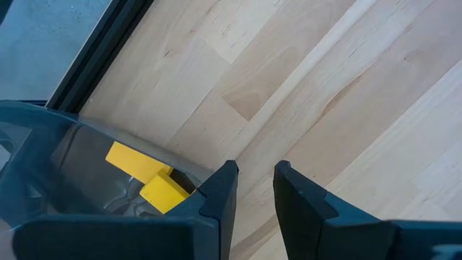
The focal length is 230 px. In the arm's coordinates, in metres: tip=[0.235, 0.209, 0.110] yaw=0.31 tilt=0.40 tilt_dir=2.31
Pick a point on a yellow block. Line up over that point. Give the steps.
Yellow block: pixel (141, 166)
Spot straight below the gripper: (265, 154)
Error right in the picture ≈ -0.113 m
Error up in the picture ≈ -0.010 m
Picture right, in the arm's axes = (cos(yaw), sin(yaw)) = (cos(0.31), sin(0.31)) = (0.952, 0.305)
Picture up, in the arm's axes = (-sin(yaw), cos(yaw)) = (-0.305, 0.952)
Move = error right × picture right + error up × picture up = -0.113 × (0.952, 0.305) + (-0.010) × (-0.305, 0.952) = (-0.105, -0.044) m
New position = tip + move = (0.235, 0.209) + (-0.105, -0.044) = (0.130, 0.165) m
Length of the move = √((-0.105)² + (-0.044)²) = 0.114 m
Lined up already (within 0.02 m)? 0.114 ≥ 0.02, so no
